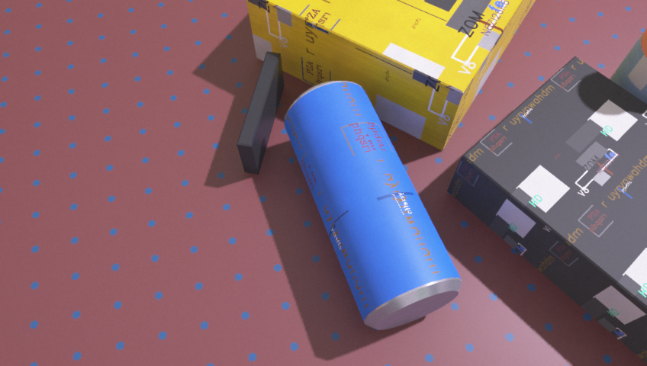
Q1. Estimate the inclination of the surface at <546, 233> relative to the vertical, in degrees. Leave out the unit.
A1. 0

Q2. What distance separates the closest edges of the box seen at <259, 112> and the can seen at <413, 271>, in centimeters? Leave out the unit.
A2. 1.3

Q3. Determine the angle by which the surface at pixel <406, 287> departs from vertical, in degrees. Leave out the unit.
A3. 76

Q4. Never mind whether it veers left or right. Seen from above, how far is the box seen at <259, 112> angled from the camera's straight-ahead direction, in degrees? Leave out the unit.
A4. 12

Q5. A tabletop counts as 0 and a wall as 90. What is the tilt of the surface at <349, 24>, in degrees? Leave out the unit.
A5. 0

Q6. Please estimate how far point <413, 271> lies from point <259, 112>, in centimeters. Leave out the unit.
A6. 13.3

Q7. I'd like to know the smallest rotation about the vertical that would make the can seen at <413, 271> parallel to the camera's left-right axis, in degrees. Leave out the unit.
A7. 70

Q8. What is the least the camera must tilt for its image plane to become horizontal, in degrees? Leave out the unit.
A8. 28

